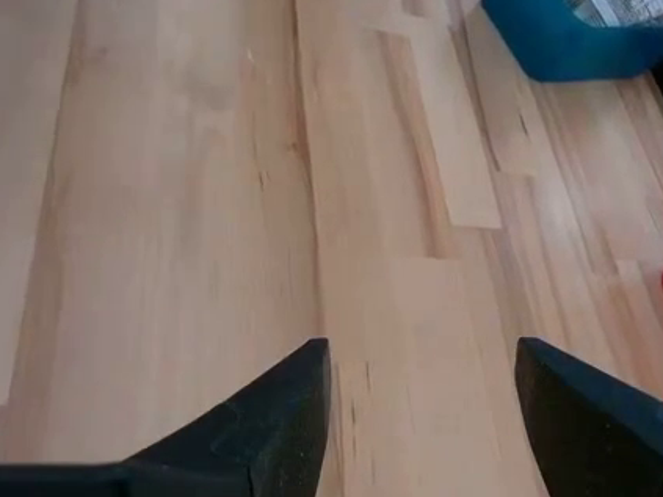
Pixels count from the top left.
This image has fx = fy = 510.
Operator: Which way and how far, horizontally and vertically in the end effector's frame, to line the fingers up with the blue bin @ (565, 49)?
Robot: 14 cm to the right; 8 cm up
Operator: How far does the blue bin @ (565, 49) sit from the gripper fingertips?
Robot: 40 cm
